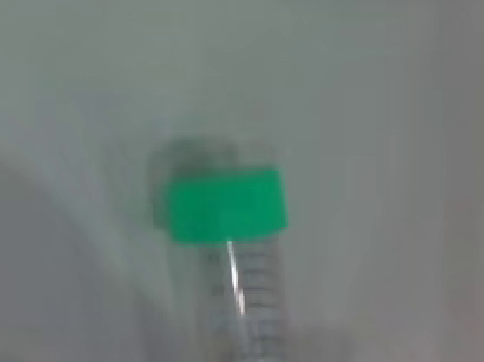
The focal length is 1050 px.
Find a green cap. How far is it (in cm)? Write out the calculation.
Position in the image: (228, 206)
Edge pixels: (166, 213), (282, 200)
Size in the image = √((282 - 166)² + (213 - 200)²) = 117 px
Real size ≈ 2.4 cm
Distance = focal length · real size / size in the image = 1050 · 2.4 / 117 = 21.5 cm
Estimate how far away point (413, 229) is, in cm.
24.2
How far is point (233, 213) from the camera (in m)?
0.209
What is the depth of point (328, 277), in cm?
22.9
